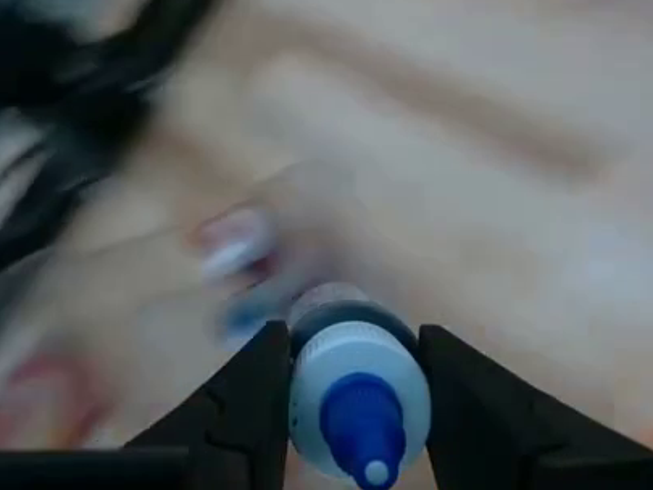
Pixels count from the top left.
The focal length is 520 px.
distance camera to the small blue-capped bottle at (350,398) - 8.0 cm
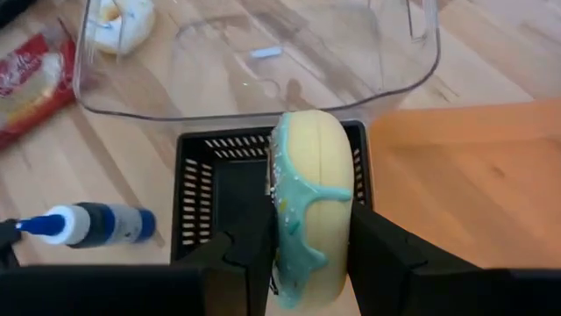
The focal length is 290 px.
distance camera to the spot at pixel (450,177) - 25.6 cm
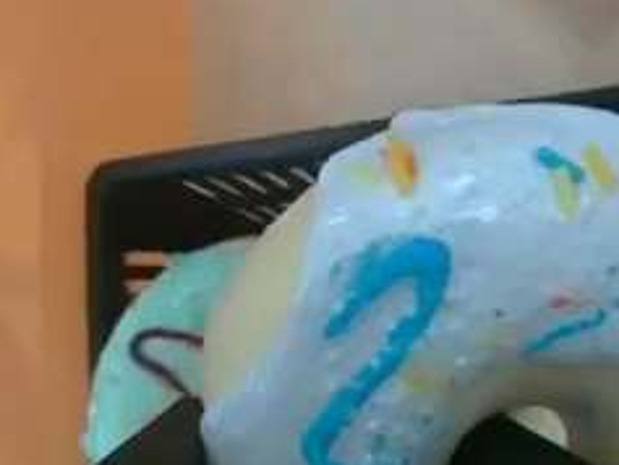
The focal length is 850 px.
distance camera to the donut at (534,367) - 9.0 cm
